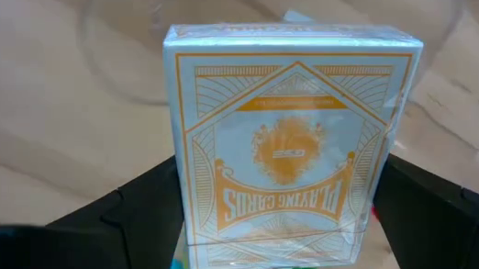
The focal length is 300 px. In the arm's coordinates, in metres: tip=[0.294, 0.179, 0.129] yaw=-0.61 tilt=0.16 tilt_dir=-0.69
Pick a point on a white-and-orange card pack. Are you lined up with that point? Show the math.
White-and-orange card pack: at (288, 90)
Spot straight below the gripper: (280, 163)
Offset right in the picture ≈ -0.005 m (measured parallel to the ground, though from here the point appears right of the landing spot)
Offset up in the picture ≈ 0.035 m
Picture right, in the arm's axes = (cos(yaw), sin(yaw)) = (cos(-0.61), sin(-0.61)) = (0.820, -0.573)
Picture up, in the arm's axes = (-sin(yaw), cos(yaw)) = (0.573, 0.820)
Move = offset right * picture right + offset up * picture up = -0.005 * (0.820, -0.573) + 0.035 * (0.573, 0.820) = (0.016, 0.032) m
New position = tip + move = (0.294, 0.179) + (0.016, 0.032) = (0.310, 0.211) m
Distance to move = sqrt(0.016^2 + 0.032^2) = 0.036 m
Lined up (within 0.02 m)? 0.036 >= 0.02, so no
